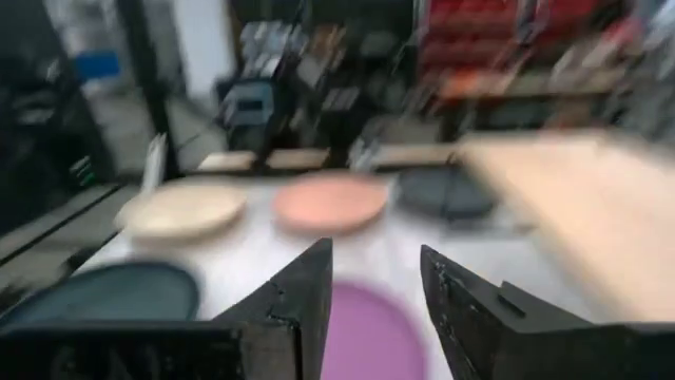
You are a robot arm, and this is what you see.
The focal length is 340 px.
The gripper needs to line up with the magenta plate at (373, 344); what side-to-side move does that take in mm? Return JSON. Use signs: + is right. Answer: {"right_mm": 22}
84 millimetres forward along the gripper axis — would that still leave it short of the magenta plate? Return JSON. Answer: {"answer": true}
